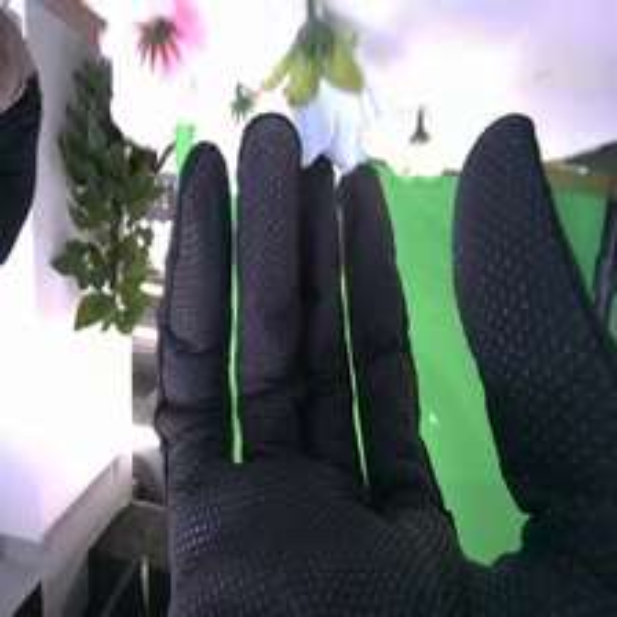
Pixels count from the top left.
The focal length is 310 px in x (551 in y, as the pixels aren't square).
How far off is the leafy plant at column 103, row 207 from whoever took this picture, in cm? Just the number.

254.7

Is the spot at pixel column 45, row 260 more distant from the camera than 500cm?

Nope

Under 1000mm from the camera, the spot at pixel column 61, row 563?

Nope

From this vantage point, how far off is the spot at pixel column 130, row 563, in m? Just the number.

2.357

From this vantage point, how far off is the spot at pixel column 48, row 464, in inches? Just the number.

95.9

